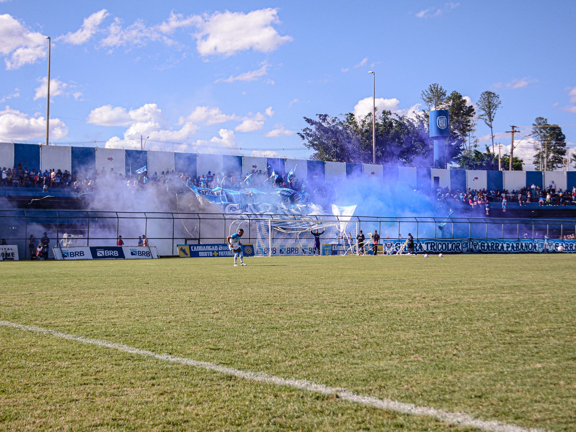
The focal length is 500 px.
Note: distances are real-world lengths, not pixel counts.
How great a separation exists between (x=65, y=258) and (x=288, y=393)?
28.6 metres

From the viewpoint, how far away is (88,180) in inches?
1559

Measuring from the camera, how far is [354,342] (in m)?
6.10

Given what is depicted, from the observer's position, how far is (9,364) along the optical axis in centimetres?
506

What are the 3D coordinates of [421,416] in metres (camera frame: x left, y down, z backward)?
(-0.96, 1.45, -3.65)

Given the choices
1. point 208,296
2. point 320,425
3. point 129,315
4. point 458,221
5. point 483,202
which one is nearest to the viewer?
point 320,425

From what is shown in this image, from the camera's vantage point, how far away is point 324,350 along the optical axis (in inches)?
225

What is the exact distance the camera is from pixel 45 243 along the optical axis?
30741 mm

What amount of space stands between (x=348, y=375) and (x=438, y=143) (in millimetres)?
67679

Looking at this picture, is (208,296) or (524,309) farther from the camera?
(208,296)

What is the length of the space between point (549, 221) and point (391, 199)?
51.7 ft

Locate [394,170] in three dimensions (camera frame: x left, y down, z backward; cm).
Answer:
(-1240, -538, -5885)

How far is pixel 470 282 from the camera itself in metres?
13.9

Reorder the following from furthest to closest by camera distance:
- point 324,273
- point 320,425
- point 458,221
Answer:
1. point 458,221
2. point 324,273
3. point 320,425

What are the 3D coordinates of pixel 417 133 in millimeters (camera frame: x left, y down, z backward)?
(-19269, -12322, -74921)

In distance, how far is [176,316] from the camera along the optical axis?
8.18 meters

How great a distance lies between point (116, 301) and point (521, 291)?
9.05 m

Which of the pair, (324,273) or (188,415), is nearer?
(188,415)

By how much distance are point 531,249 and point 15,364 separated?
4176 cm

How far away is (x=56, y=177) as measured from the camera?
38733 mm

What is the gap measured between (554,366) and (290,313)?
4362 mm

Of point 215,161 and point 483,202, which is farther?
point 483,202

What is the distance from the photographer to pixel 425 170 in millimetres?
60318
